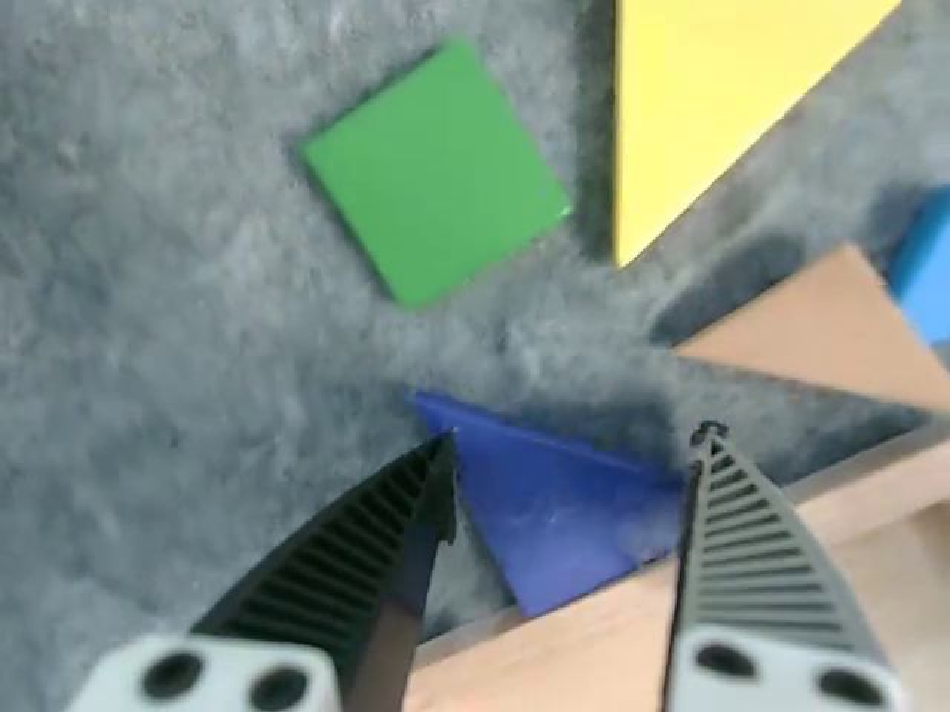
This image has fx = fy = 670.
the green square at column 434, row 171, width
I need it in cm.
Approximately 3.4 cm.

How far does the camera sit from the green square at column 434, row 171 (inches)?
Close to 4.7 in.

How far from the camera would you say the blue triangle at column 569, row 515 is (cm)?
It's about 12.9 cm away.

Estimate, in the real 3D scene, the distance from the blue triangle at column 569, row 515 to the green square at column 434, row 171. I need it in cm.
~6.9 cm

